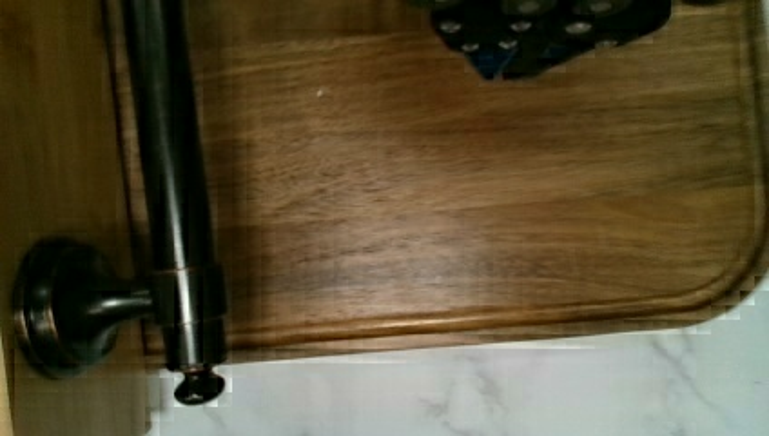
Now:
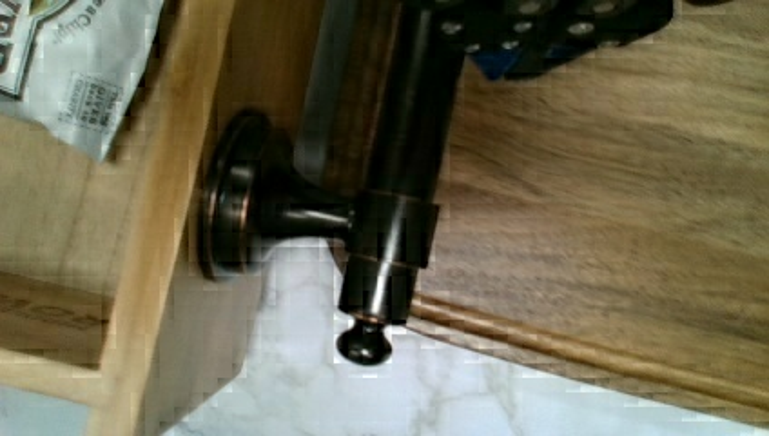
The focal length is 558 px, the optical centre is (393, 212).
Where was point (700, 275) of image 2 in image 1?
[296, 248]
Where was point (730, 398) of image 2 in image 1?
[349, 338]
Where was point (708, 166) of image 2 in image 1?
[274, 159]
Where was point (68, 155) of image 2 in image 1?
out of view
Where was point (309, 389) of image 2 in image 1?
out of view
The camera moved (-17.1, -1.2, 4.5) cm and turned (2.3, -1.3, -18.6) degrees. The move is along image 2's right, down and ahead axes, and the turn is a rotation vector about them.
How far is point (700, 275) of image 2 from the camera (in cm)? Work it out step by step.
Match in image 1: (296, 248)
Lens distortion: small
Corrected for the turn = (296, 248) rotated by (-2.3, 1.3, 18.6) degrees = (299, 239)
Disparity in x = 299 - 700 = -401 px
Pixels from centre = 299 - 393 = -94 px
Depth = (focal length * move right - pixels from centre * move ahead) / disparity = (558 * (-17.1) - (-94) * 4.5) / (-401) = (-9541.8 - (-423)) / (-401) = -9118.8 / (-401) = 22.7 cm
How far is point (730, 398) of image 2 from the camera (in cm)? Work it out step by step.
Match in image 1: (349, 338)
Lens distortion: small
Corrected for the turn = (349, 338) rotated by (-2.3, 1.3, 18.6) degrees = (319, 342)
Disparity in x = 319 - 730 = -411 px
Pixels from centre = 319 - 393 = -74 px
Depth = (focal length * move right - pixels from centre * move ahead) / disparity = (558 * (-17.1) - (-74) * 4.5) / (-411) = (-9541.8 - (-333)) / (-411) = -9208.8 / (-411) = 22.4 cm
